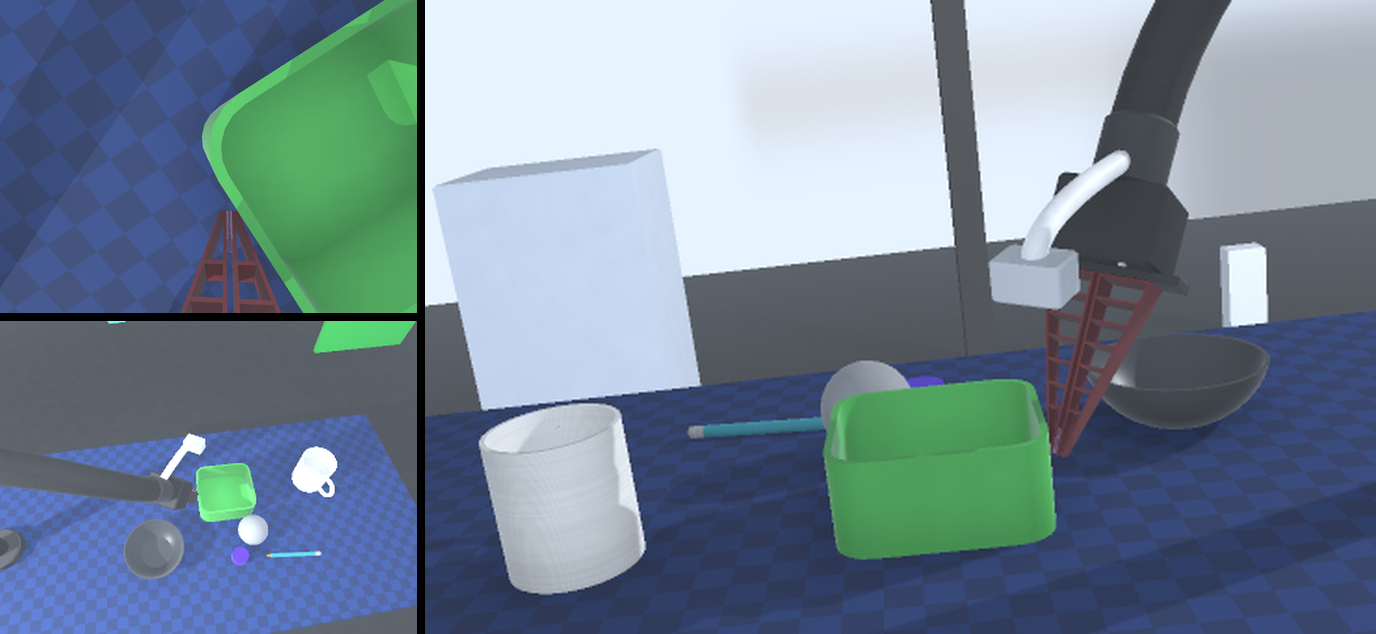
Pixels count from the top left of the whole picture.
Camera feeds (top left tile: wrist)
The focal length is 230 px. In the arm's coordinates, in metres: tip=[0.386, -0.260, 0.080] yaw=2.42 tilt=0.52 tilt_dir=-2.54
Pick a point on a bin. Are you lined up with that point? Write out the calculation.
Bin: pixel (331, 165)
Going straight down, the gripper lands at: (221, 198)
Offset right in the picture ≈ 0.071 m
Offset up in the picture ≈ 0.021 m
Picture right, in the arm's axes = (cos(yaw), sin(yaw)) = (cos(2.42), sin(2.42)) = (-0.751, 0.661)
Picture up, in the arm's axes = (-sin(yaw), cos(yaw)) = (-0.661, -0.751)
Move = offset right · picture right + offset up · picture up = 0.071 · (-0.751, 0.661) + 0.021 · (-0.661, -0.751) = (-0.067, 0.031) m
Target = tip + move = (0.386, -0.260) + (-0.067, 0.031) = (0.319, -0.229) m
Length of the move = √((-0.067)² + 0.031²) = 0.074 m
Lined up (within 0.02 m)? 0.074 ≥ 0.02, so no
